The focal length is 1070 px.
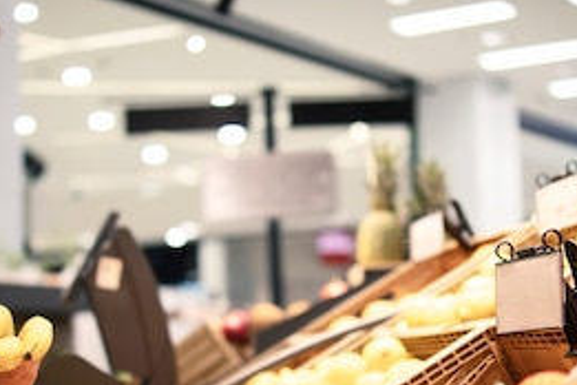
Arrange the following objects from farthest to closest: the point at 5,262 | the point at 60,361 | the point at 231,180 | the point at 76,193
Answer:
the point at 76,193
the point at 231,180
the point at 5,262
the point at 60,361

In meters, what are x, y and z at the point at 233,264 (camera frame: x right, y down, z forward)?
(-1.20, 1.57, 23.22)

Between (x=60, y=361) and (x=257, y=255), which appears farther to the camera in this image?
(x=257, y=255)

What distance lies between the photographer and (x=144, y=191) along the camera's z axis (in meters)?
19.3

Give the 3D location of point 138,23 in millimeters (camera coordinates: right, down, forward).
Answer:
(-1452, -1626, 10488)

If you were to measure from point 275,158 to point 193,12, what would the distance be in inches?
66.3

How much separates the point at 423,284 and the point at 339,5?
7.20 meters

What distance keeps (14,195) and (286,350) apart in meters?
4.81

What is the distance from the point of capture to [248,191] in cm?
1000

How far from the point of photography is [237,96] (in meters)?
13.5

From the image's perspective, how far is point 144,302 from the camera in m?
3.63

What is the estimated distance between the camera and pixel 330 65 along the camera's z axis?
12325mm

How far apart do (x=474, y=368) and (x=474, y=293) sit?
1.84 feet

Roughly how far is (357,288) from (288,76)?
874cm

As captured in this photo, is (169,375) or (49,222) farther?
(49,222)

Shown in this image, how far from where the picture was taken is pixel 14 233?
7.77 metres

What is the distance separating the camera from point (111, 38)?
10.9 meters

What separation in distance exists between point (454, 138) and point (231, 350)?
898 centimetres

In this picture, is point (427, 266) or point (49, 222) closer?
point (427, 266)

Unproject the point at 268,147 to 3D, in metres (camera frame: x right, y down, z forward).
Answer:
(-0.24, -0.53, 12.82)

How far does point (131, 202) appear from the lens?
2001 cm

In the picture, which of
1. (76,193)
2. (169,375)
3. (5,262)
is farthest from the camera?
(76,193)

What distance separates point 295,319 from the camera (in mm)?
3996
